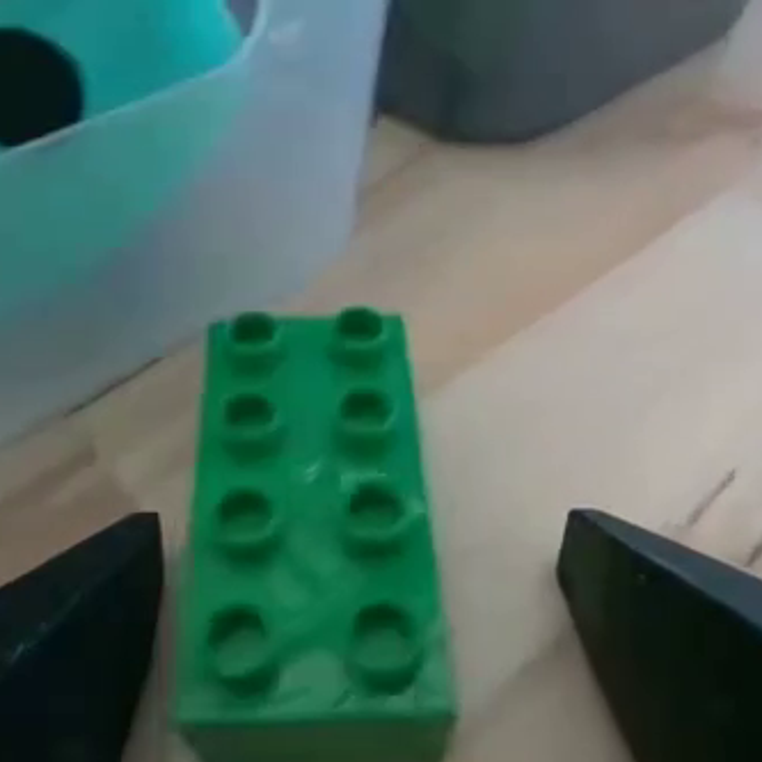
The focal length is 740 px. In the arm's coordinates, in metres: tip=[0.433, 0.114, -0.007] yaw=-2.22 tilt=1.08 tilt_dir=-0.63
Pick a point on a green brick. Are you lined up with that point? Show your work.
Green brick: pixel (310, 538)
Where the gripper would land, going straight down: (377, 547)
Gap right in the picture ≈ -0.011 m
Gap up in the picture ≈ -0.009 m
Picture right, in the arm's axes = (cos(yaw), sin(yaw)) = (cos(-2.22), sin(-2.22)) = (-0.605, -0.797)
Picture up, in the arm's axes = (-sin(yaw), cos(yaw)) = (0.797, -0.605)
Move = gap right × picture right + gap up × picture up = -0.011 × (-0.605, -0.797) + (-0.009) × (0.797, -0.605) = (-0.001, 0.014) m
Target = tip + move = (0.433, 0.114) + (-0.001, 0.014) = (0.432, 0.128) m
Distance to move = √((-0.001)² + 0.014²) = 0.014 m
Lined up (within 0.02 m)? 0.014 < 0.02, so yes
